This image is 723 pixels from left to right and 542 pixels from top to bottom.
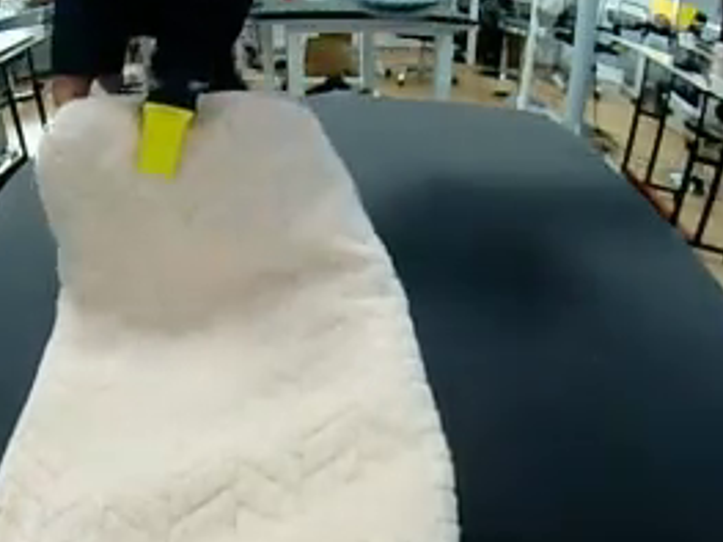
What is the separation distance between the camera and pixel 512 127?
72.2cm

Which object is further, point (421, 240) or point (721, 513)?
point (421, 240)

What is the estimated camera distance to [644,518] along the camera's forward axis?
246 mm

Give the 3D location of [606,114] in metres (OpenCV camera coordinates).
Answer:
(1.643, -1.107, 3.566)

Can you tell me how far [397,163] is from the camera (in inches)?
22.41

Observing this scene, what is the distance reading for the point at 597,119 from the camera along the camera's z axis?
344.0 centimetres

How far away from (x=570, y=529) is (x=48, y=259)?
1.290ft

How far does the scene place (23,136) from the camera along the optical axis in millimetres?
2282

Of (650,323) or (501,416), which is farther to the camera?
(650,323)

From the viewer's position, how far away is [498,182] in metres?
0.55

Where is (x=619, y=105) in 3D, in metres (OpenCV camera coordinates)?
(1.861, -1.253, 3.779)

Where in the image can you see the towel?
(226, 400)

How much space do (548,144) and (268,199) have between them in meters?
0.49

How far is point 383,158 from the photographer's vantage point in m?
0.58

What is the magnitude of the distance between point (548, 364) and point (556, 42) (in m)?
3.26

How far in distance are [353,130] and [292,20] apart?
109.8 centimetres

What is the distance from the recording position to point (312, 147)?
0.31m
